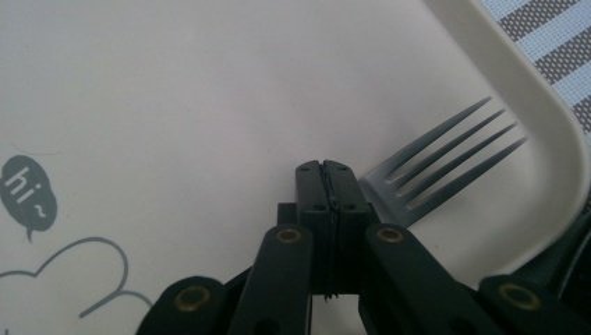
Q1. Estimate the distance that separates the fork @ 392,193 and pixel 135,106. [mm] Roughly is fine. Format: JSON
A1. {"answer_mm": 105}

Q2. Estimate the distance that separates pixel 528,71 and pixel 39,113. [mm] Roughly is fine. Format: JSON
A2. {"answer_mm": 191}

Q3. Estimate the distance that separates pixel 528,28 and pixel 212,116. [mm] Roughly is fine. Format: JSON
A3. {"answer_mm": 138}

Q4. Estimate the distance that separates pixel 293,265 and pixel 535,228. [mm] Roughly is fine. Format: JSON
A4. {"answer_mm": 93}

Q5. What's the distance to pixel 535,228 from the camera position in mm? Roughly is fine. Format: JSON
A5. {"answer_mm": 104}

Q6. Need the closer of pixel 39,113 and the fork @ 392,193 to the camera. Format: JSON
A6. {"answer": "fork @ 392,193"}

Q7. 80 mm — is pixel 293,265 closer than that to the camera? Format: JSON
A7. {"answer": true}

